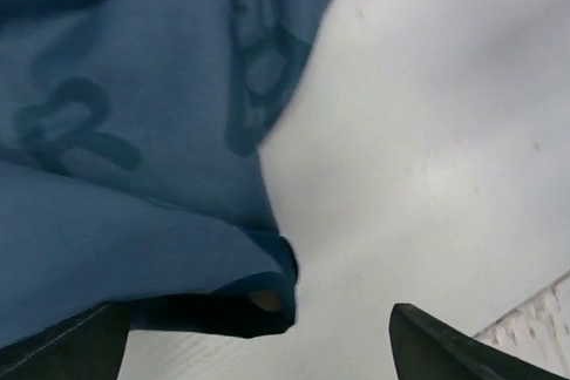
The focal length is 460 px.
Quick question: does the rough white strip at x=523, y=327 need to move left to line up with the motionless gripper?
Answer:
Yes.
Along the horizontal axis, does the placemat at x=140, y=146 sit right of the gripper?
Answer:
No.
Does a forward translation of 5 centimeters leave the gripper's fingertips short of the point level with the placemat at x=140, y=146?
Answer:
Yes.
Up or down: where is the rough white strip at x=523, y=327 in the image relative to the placemat at x=140, y=146?
Answer:
Down.
